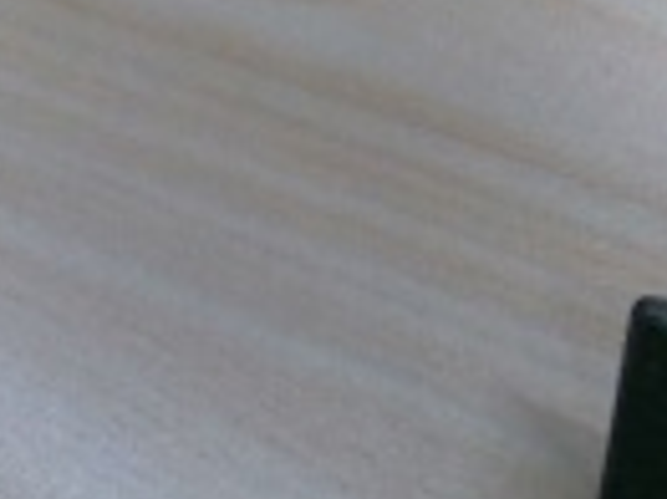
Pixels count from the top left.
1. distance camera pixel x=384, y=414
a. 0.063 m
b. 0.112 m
b
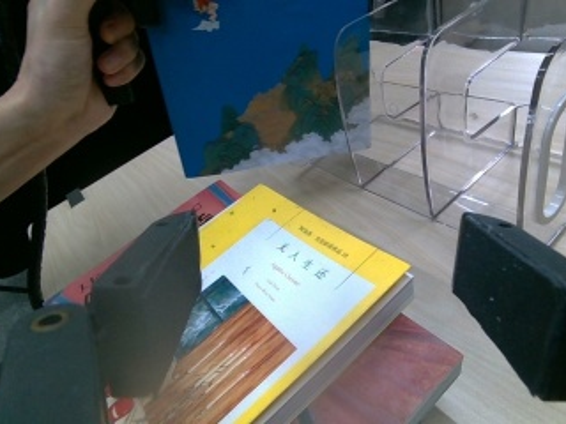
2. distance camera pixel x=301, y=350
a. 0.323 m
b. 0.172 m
b
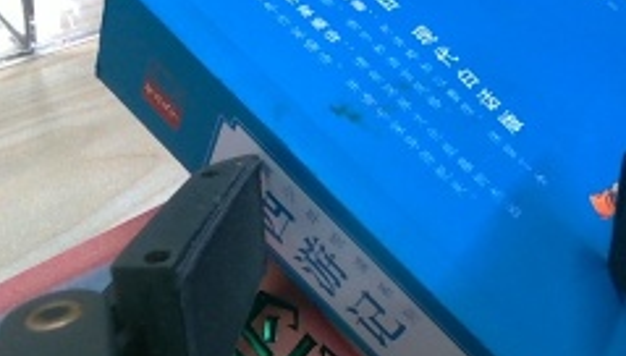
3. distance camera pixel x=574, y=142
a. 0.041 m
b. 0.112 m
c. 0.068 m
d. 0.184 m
b
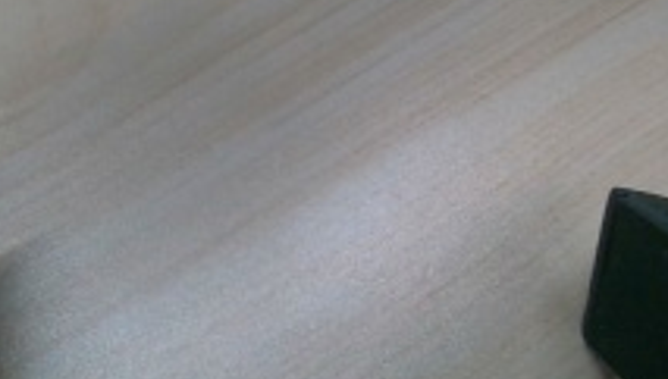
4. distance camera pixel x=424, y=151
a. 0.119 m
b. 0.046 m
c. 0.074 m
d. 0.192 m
a
